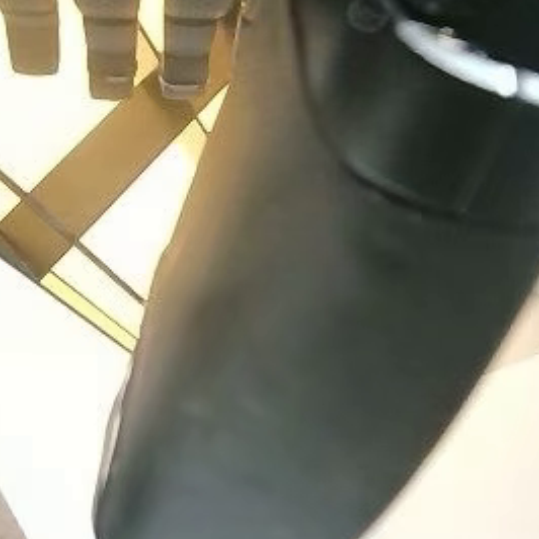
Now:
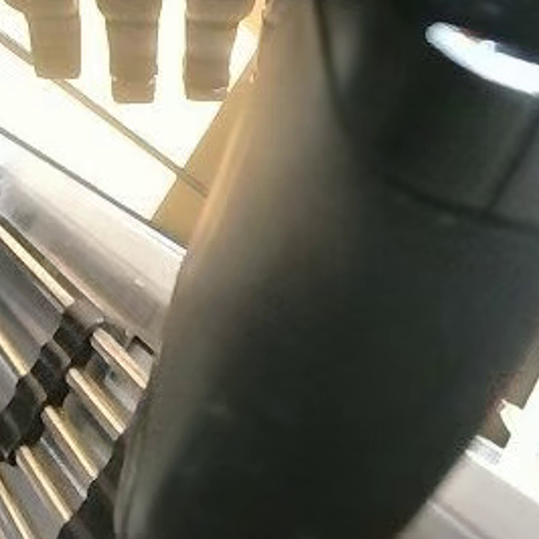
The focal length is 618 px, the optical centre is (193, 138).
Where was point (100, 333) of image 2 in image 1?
out of view
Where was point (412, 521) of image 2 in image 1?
on the gripper
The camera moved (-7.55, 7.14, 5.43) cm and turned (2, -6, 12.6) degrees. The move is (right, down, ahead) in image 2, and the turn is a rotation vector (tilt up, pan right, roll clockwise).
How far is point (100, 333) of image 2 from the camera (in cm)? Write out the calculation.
Match in image 1: out of view, so can't triangulate
Depth ≈ 23.1 cm
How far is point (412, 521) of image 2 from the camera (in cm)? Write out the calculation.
Match in image 1: it moves with the camera, so can't triangulate
Depth ≈ 8.2 cm
